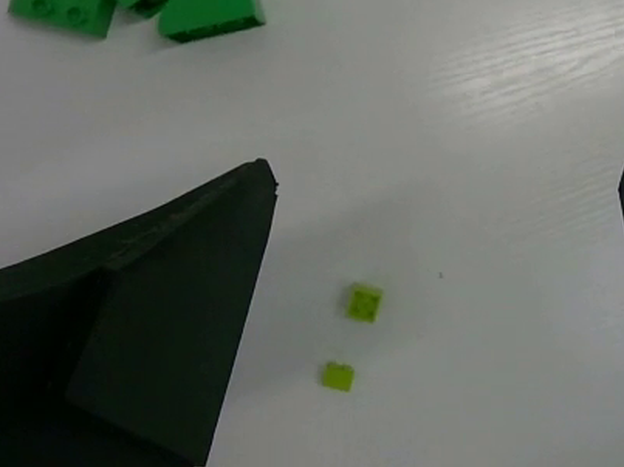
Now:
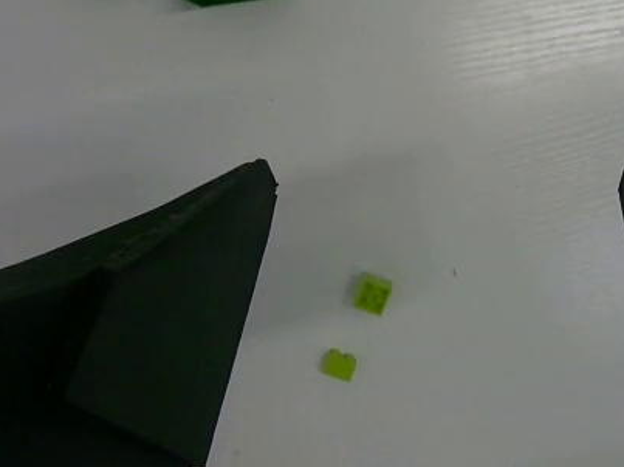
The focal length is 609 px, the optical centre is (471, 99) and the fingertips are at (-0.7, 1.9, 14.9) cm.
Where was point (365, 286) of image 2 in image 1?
[355, 295]
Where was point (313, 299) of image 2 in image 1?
[306, 313]
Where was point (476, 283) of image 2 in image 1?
[464, 288]
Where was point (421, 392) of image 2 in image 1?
[419, 397]
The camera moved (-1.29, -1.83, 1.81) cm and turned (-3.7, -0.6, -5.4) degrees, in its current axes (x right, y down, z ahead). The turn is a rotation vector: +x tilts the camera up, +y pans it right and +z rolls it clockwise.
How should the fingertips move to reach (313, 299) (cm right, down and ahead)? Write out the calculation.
Same point in image 1: (306, 313)
Lens distortion: small
Corrected for the turn = (306, 313) rotated by (3.7, 0.6, 5.4) degrees = (299, 254)
Disparity in y = 254 − 299 = -45 px
Pixels from centre = 254 − 99 = 155 px
Depth = (focal length × move down − pixels from centre × move ahead) ÷ disparity = (609 × (-1.83) − 155 × 1.81) ÷ (-45) = (-1114.47 − 280.55) ÷ (-45) = -1395.02 ÷ (-45) = 31.0 cm
Right of the camera = (x − centre x) × depth ÷ focal length = (313 − 471) × 31.0 ÷ 609 = -8.0 cm
Down from the camera = (y − centre y) × depth ÷ focal length = (299 − 99) × 31.0 ÷ 609 = 10.2 cm
From the fingertips = (right, down, depth) − fingertips = (-8.0, 10.2, 31.0) − (-0.7, 1.9, 14.9) = (-7.3, 8.3, 16.1) cm
Would closing now pinch that exact spot? no
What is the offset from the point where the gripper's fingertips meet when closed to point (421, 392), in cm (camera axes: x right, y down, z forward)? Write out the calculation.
Same point in image 1: (419, 397)
Lens distortion: small
Corrected for the turn = (419, 397) rotated by (3.7, 0.6, 5.4) degrees = (402, 344)
Disparity in y = 344 − 392 = -48 px
Pixels from centre = 344 − 99 = 245 px
Depth = (focal length × move down − pixels from centre × move ahead) ÷ disparity = (609 × (-1.83) − 245 × 1.81) ÷ (-48) = (-1114.47 − 443.45) ÷ (-48) = -1557.92 ÷ (-48) = 32.5 cm
Right of the camera ≈ -2.7 cm
Down from the camera ≈ 15.8 cm
From the fingertips = (right, down, depth) − fingertips = (-2.7, 15.8, 32.5) − (-0.7, 1.9, 14.9) = (-2.0, 13.9, 17.6) cm
Would closing now pinch that exact spot? no
